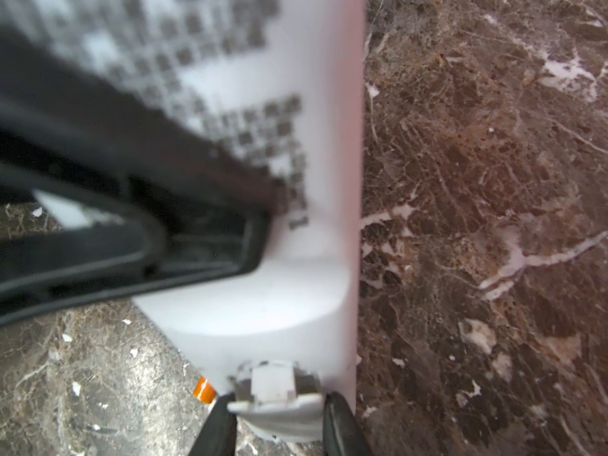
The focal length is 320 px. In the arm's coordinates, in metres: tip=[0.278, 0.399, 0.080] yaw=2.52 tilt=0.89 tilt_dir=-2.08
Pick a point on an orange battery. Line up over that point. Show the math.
Orange battery: at (203, 395)
Going straight down, the gripper lands at: (273, 412)
Gap right in the picture ≈ -0.042 m
Gap up in the picture ≈ 0.002 m
Picture right, in the arm's axes = (cos(yaw), sin(yaw)) = (cos(2.52), sin(2.52)) = (-0.813, 0.582)
Picture up, in the arm's axes = (-sin(yaw), cos(yaw)) = (-0.582, -0.813)
Move = gap right × picture right + gap up × picture up = -0.042 × (-0.813, 0.582) + 0.002 × (-0.582, -0.813) = (0.033, -0.026) m
Target = tip + move = (0.278, 0.399) + (0.033, -0.026) = (0.311, 0.373) m
Length of the move = √(0.033² + (-0.026)²) = 0.042 m
Lined up before moving (within 0.02 m)? 0.042 ≥ 0.02, so no
